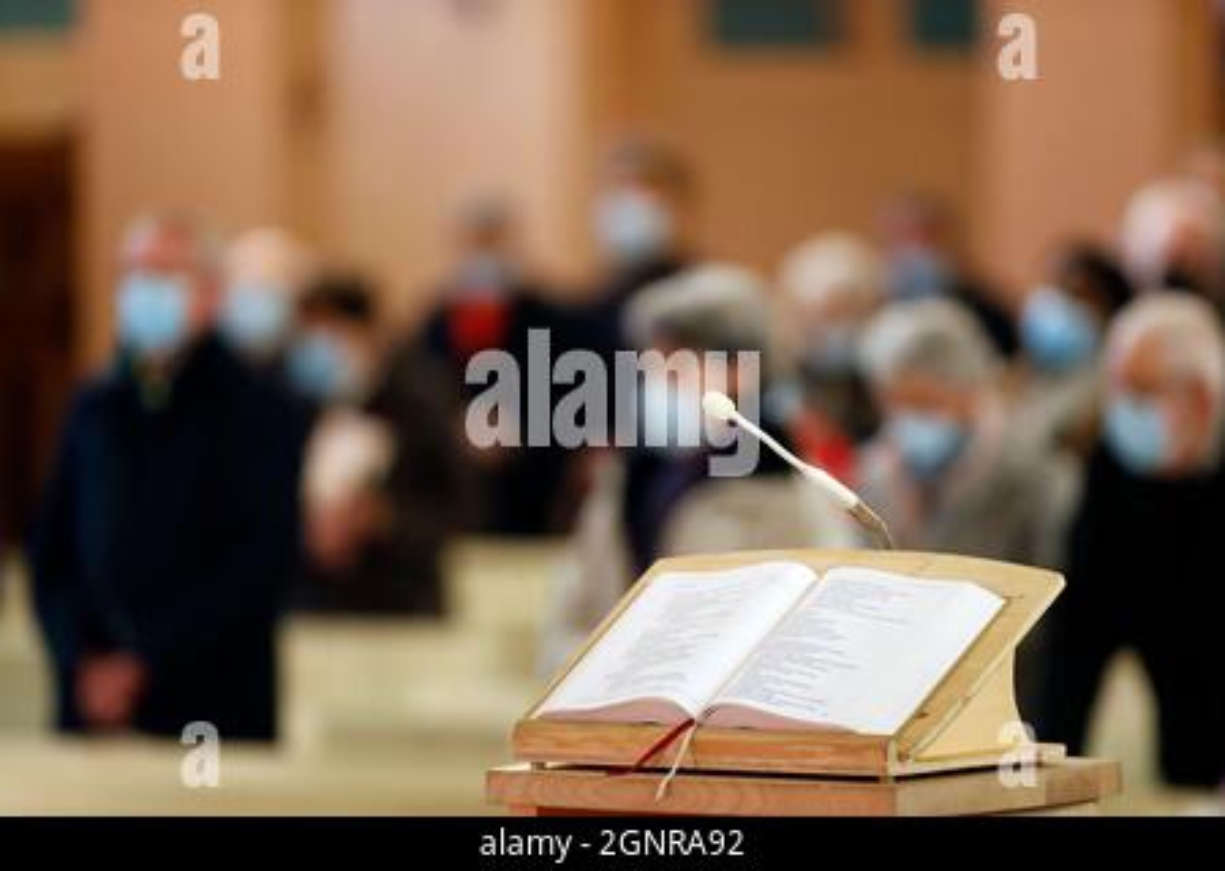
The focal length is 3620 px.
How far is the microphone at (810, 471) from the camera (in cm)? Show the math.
Edge pixels: (704, 394), (892, 539)
Physical size across the line of sight ≈ 32.0 cm
Apparent size = √((892 − 704)² + (539 − 394)²) = 237 px
Depth = focal length × physical size ÷ apparent size = 3620 × 32.0 ÷ 237 = 488.8 cm
